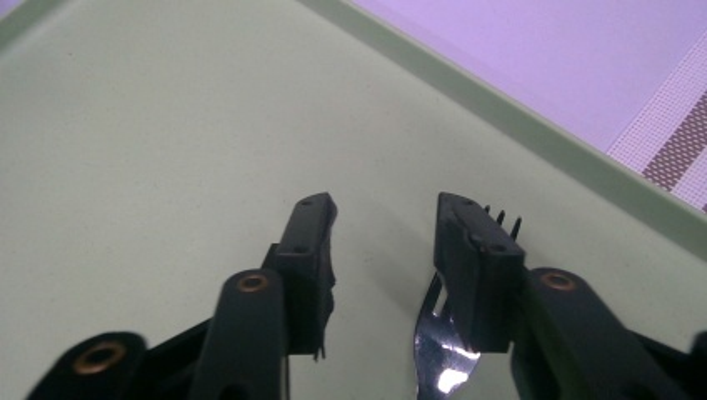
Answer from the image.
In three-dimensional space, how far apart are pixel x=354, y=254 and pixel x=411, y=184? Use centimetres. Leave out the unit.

3.7

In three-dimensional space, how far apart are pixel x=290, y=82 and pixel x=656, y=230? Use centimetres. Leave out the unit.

16.3

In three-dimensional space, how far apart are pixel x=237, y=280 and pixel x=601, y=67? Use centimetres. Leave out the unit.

17.6

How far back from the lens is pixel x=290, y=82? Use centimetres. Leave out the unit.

17.7

